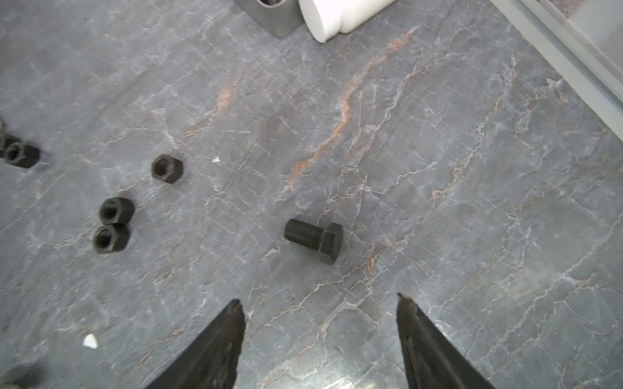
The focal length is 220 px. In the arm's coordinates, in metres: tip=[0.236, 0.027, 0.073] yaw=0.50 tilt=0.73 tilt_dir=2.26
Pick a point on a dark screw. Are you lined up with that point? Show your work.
Dark screw: pixel (301, 232)
Where the gripper would land if it went straight down: (332, 284)
Offset right in the image ≈ -0.020 m
Offset up in the image ≈ 0.035 m
Image right, in the arm's axes = (cos(yaw), sin(yaw)) = (cos(0.50), sin(0.50)) = (0.878, 0.479)
Image up, in the arm's axes = (-sin(yaw), cos(yaw)) = (-0.479, 0.878)
Move = offset right · image right + offset up · image up = -0.020 · (0.878, 0.479) + 0.035 · (-0.479, 0.878) = (-0.034, 0.021) m
Target = tip + move = (0.236, 0.027) + (-0.034, 0.021) = (0.202, 0.048) m
Distance to move = √((-0.034)² + 0.021²) = 0.040 m
Lined up (within 0.02 m)? 0.040 ≥ 0.02, so no
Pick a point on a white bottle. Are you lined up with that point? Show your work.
White bottle: pixel (332, 17)
Where the gripper would land if it went straight down: (332, 284)
Offset right in the image ≈ 0.006 m
Offset up in the image ≈ 0.188 m
Image right, in the arm's axes = (cos(yaw), sin(yaw)) = (cos(0.50), sin(0.50)) = (0.878, 0.479)
Image up, in the arm's axes = (-sin(yaw), cos(yaw)) = (-0.479, 0.878)
Move = offset right · image right + offset up · image up = 0.006 · (0.878, 0.479) + 0.188 · (-0.479, 0.878) = (-0.085, 0.168) m
Target = tip + move = (0.236, 0.027) + (-0.085, 0.168) = (0.151, 0.195) m
Distance to move = √((-0.085)² + 0.168²) = 0.188 m
Lined up (within 0.02 m)? 0.188 ≥ 0.02, so no
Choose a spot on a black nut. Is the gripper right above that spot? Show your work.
Black nut: pixel (167, 168)
Where the gripper would land if it went straight down: (332, 284)
Offset right in the image ≈ -0.143 m
Offset up in the image ≈ 0.088 m
Image right, in the arm's axes = (cos(yaw), sin(yaw)) = (cos(0.50), sin(0.50)) = (0.878, 0.479)
Image up, in the arm's axes = (-sin(yaw), cos(yaw)) = (-0.479, 0.878)
Move = offset right · image right + offset up · image up = -0.143 · (0.878, 0.479) + 0.088 · (-0.479, 0.878) = (-0.168, 0.009) m
Target = tip + move = (0.236, 0.027) + (-0.168, 0.009) = (0.068, 0.036) m
Distance to move = √((-0.168)² + 0.009²) = 0.168 m
Lined up (within 0.02 m)? 0.168 ≥ 0.02, so no
